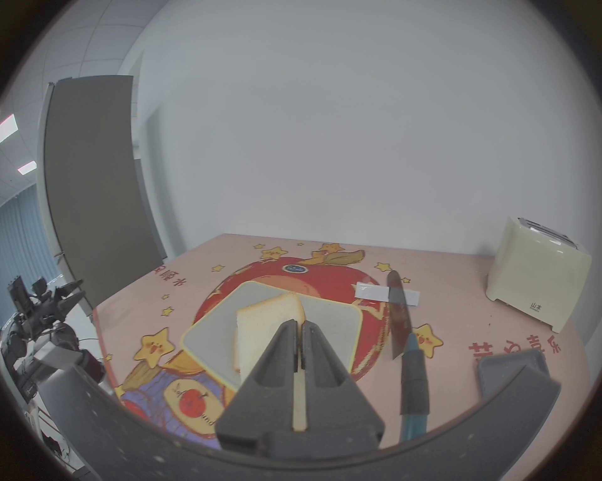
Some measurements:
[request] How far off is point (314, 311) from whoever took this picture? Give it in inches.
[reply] 10.1 in.
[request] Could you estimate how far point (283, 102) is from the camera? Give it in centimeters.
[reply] 40.0 cm.
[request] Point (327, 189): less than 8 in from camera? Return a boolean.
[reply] False
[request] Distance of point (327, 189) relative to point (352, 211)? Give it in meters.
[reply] 0.096 m.
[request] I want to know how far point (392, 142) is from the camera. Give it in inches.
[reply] 13.6 in.
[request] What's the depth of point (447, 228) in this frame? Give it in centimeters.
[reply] 36.1 cm.
